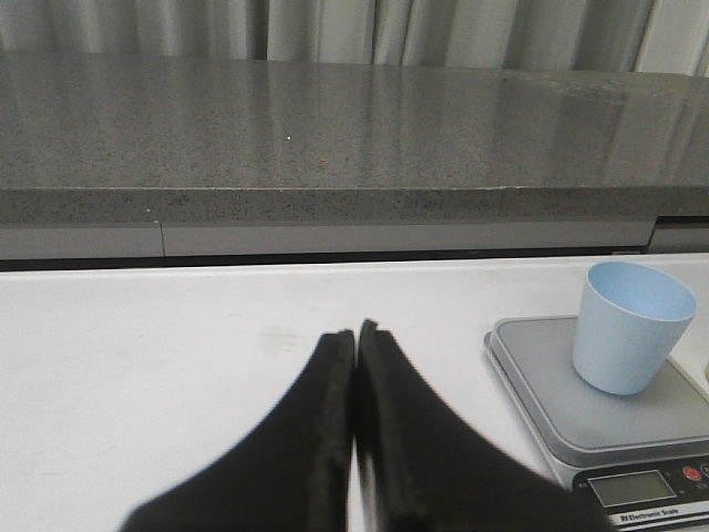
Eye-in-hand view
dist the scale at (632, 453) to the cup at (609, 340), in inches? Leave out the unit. 3.0
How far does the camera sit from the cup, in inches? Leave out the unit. 15.3
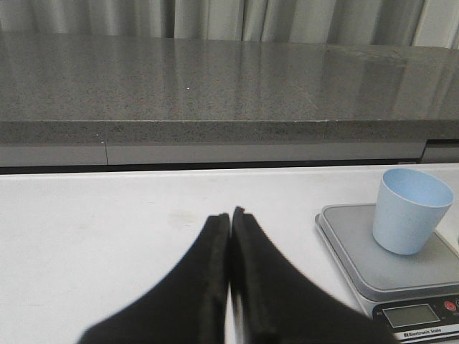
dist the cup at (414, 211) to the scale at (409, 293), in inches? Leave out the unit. 3.4
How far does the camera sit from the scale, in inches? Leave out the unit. 14.7
